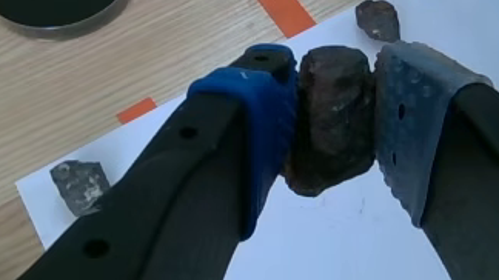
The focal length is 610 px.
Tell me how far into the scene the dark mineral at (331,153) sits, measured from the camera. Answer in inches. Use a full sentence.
Looking through the camera, the dark mineral at (331,153) is about 5.2 in away.
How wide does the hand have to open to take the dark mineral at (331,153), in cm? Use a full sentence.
Edge to edge, the dark mineral at (331,153) spans 1.7 cm.
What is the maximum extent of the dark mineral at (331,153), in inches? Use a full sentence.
Measured end to end, the dark mineral at (331,153) is approximately 1.3 in.
